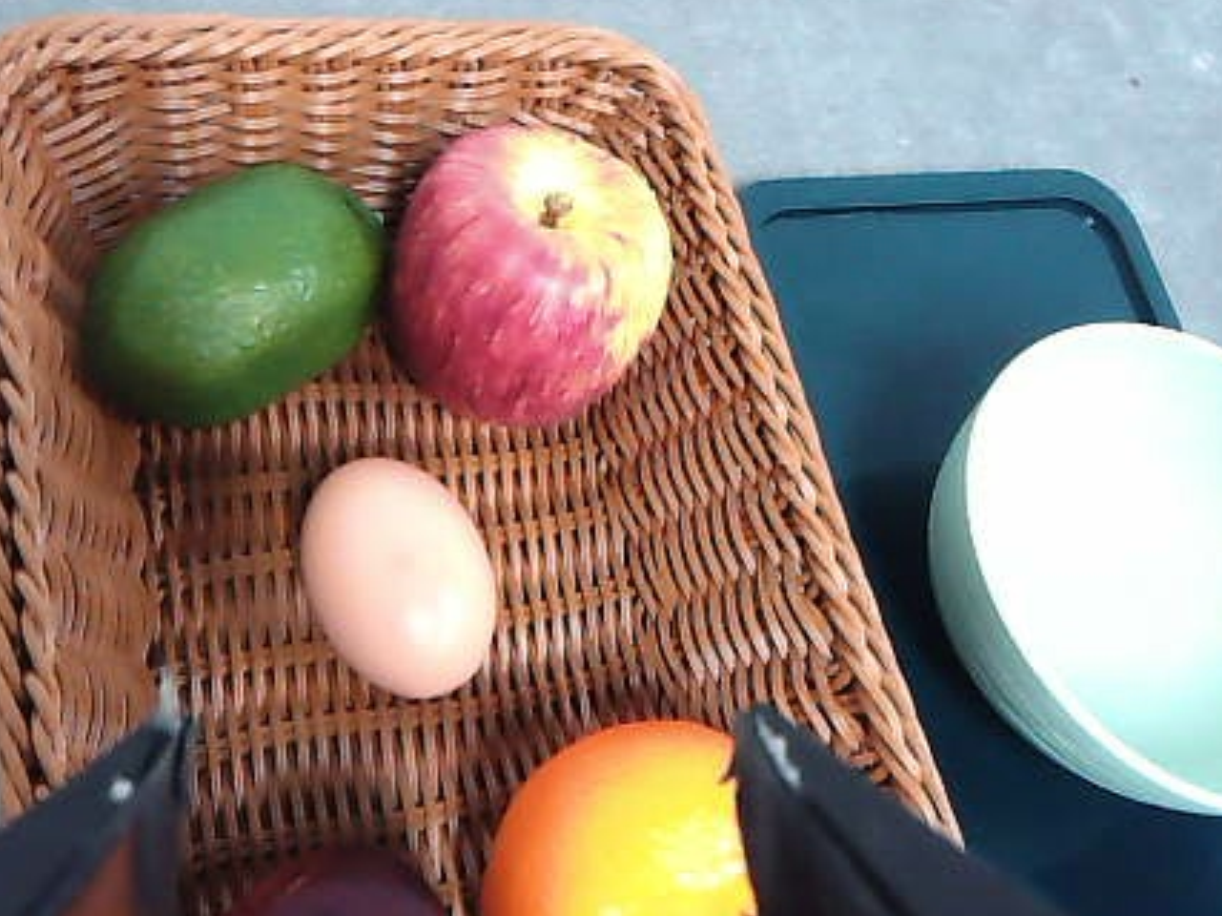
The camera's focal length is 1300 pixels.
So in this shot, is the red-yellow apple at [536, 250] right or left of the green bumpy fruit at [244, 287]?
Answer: right
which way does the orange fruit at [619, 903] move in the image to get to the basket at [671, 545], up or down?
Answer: up
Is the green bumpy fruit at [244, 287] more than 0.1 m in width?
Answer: no
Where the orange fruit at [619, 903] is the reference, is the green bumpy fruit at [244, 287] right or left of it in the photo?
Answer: left
